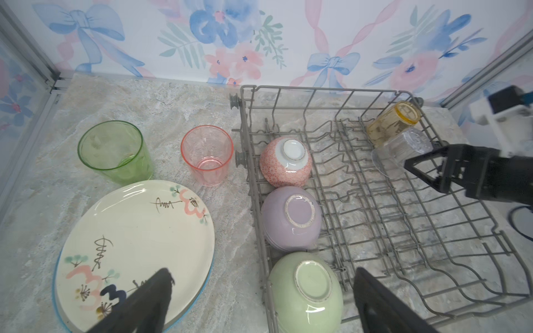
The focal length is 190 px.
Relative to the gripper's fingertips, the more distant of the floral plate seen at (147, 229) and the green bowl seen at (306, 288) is the floral plate.
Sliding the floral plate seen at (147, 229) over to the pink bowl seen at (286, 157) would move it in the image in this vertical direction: up.
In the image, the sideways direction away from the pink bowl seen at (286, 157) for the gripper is left.
